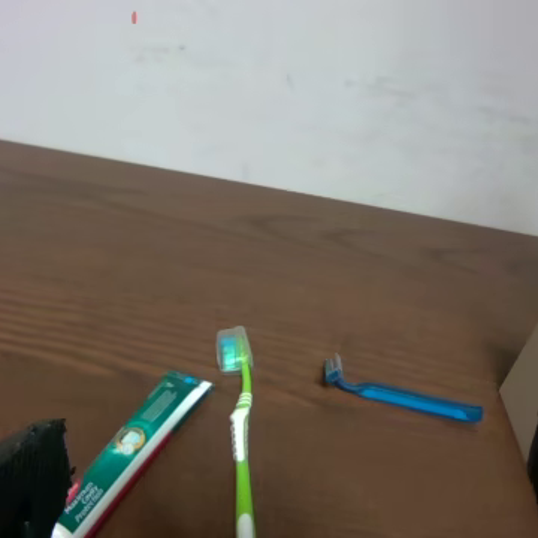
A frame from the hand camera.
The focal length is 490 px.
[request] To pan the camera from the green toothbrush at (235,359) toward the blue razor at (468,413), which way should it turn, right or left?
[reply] Right
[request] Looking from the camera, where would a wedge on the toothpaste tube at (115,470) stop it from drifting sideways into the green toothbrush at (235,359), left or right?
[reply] Right
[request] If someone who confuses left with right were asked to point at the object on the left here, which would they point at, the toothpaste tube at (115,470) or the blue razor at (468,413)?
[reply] The blue razor
